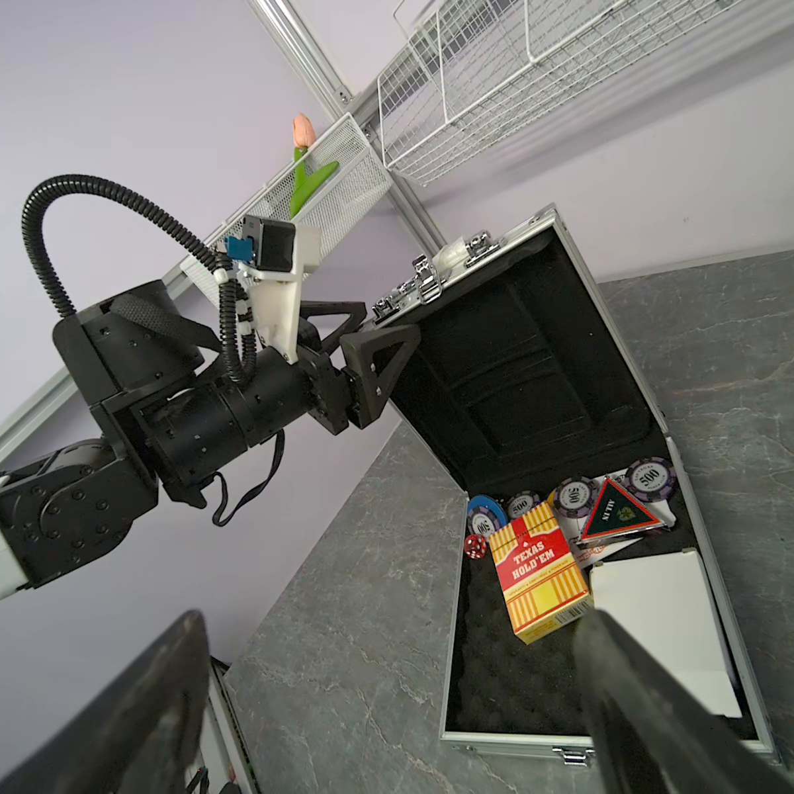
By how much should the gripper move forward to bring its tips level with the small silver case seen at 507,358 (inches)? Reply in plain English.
Roughly 10.1 inches ahead of the tips.
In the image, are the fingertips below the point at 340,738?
No.
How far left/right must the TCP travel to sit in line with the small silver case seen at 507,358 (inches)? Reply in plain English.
I'd say 3.5 inches to the right.
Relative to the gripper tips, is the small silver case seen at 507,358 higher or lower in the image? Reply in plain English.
In the image, the small silver case seen at 507,358 appears higher than the gripper tips.
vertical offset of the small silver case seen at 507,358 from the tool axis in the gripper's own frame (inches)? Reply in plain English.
The gripper should go 1.9 inches down.
